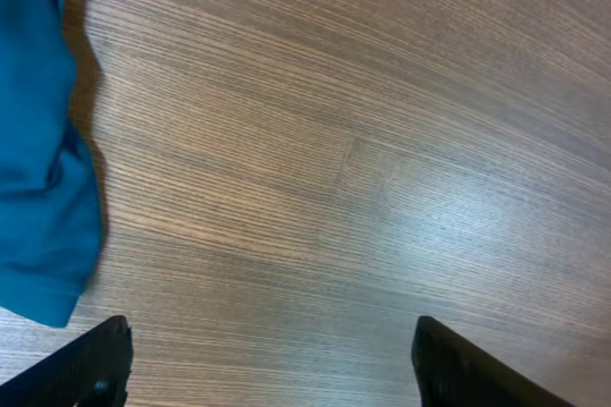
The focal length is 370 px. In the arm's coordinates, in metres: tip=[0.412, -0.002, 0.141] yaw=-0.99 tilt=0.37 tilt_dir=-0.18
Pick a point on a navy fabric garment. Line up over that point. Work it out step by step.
Navy fabric garment: at (6, 210)
Where the gripper would land: (214, 211)
Offset right in the image ≈ -0.106 m
Offset up in the image ≈ 0.011 m
Image right, in the arm's axes = (cos(yaw), sin(yaw)) = (cos(-0.99), sin(-0.99)) = (0.549, -0.836)
Image up, in the arm's axes = (-sin(yaw), cos(yaw)) = (0.836, 0.549)
Move = offset right × image right + offset up × image up = -0.106 × (0.549, -0.836) + 0.011 × (0.836, 0.549) = (-0.049, 0.095) m
New position = tip + move = (0.412, -0.002) + (-0.049, 0.095) = (0.363, 0.093) m
Distance to move = √((-0.049)² + 0.095²) = 0.107 m
Lined up to begin with (within 0.02 m)? 0.107 ≥ 0.02, so no
